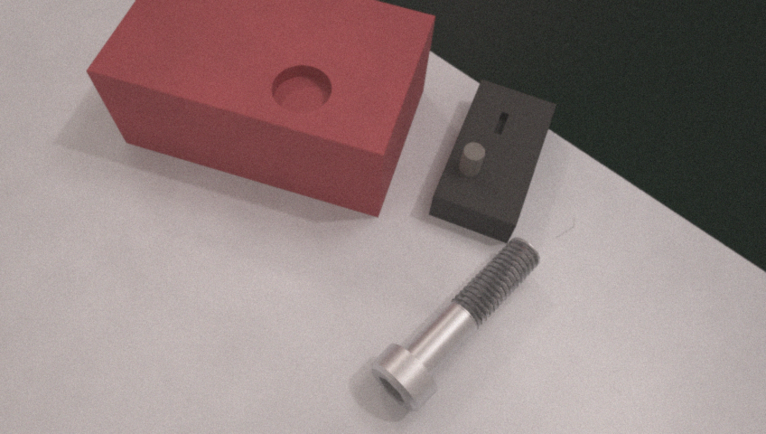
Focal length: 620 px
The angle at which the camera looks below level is 62 deg.
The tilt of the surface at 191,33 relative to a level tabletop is 0 deg.
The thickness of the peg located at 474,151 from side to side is 0.01 m.
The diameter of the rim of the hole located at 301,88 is 0.03 m.
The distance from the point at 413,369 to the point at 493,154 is 0.13 m.
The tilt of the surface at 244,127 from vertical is 0 deg.
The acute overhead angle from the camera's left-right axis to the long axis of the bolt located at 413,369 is 46 deg.
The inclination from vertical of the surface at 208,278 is 90 deg.
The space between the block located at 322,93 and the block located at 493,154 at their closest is 0.03 m.
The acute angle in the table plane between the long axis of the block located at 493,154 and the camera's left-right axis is 68 deg.
